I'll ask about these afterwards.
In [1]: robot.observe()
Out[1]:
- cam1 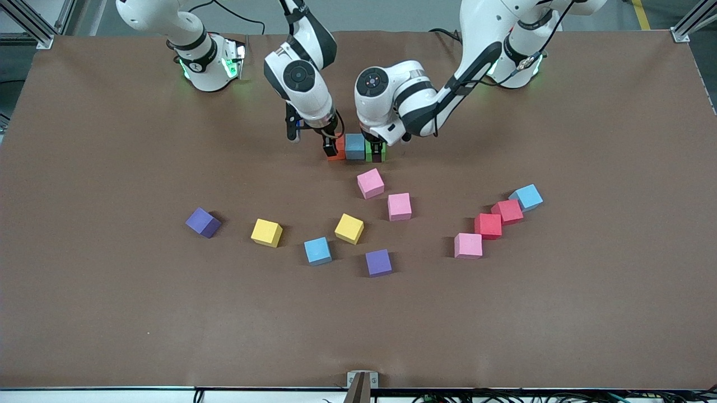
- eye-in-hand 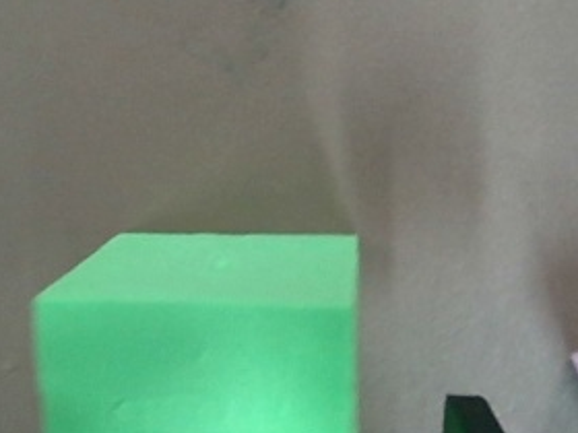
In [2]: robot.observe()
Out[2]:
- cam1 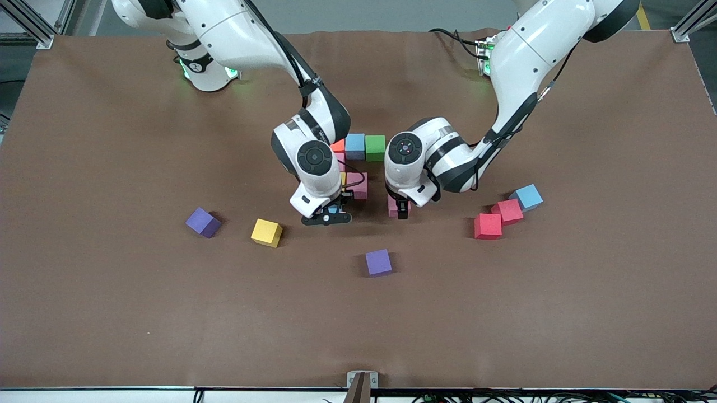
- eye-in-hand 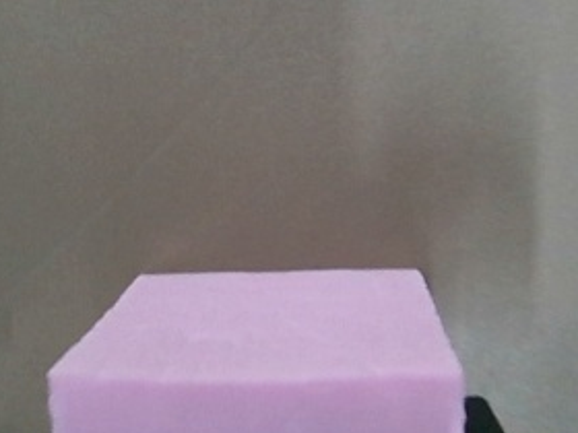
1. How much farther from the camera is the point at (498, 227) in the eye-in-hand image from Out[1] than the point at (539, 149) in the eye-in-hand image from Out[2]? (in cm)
2.7 centimetres
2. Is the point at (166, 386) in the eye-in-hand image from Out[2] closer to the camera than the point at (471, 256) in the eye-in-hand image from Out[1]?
Yes
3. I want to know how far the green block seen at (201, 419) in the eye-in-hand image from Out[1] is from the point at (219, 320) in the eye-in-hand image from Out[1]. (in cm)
1.9 centimetres
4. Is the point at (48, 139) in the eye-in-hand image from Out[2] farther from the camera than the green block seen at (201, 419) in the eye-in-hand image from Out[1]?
Yes
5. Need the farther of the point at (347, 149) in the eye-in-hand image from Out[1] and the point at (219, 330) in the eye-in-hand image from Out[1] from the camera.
The point at (347, 149) in the eye-in-hand image from Out[1]
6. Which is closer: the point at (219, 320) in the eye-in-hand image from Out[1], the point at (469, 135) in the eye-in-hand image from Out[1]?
The point at (219, 320) in the eye-in-hand image from Out[1]
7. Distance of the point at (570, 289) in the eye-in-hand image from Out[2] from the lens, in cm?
17.8 centimetres
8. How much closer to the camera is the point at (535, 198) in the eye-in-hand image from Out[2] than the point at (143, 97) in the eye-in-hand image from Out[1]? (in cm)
2.7 centimetres
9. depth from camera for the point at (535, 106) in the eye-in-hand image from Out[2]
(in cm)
17.1 centimetres
